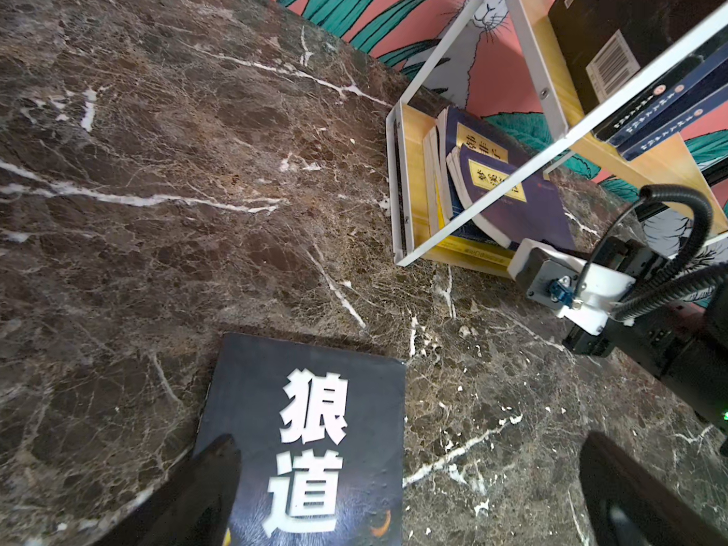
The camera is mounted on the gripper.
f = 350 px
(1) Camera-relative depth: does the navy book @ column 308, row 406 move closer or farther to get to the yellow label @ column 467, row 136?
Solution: farther
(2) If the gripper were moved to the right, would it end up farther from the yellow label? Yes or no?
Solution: no
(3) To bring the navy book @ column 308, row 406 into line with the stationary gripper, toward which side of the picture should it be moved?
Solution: right
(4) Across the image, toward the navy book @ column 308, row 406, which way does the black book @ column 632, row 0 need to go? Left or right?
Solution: left
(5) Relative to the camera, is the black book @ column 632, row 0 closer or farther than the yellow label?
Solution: closer
